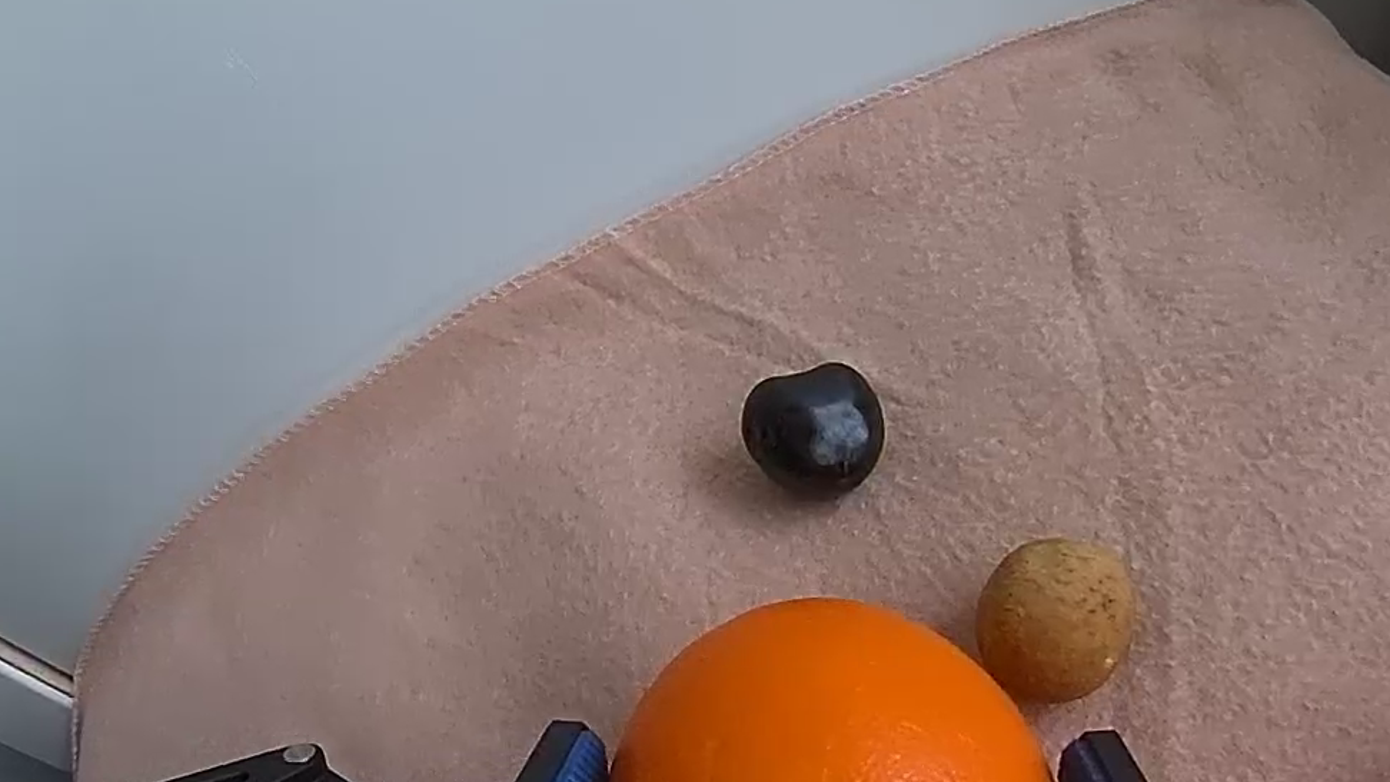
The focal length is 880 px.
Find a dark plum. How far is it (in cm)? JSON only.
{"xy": [814, 425], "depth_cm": 16.9}
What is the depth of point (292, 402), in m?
0.206
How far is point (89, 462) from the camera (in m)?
0.177
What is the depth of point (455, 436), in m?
0.207
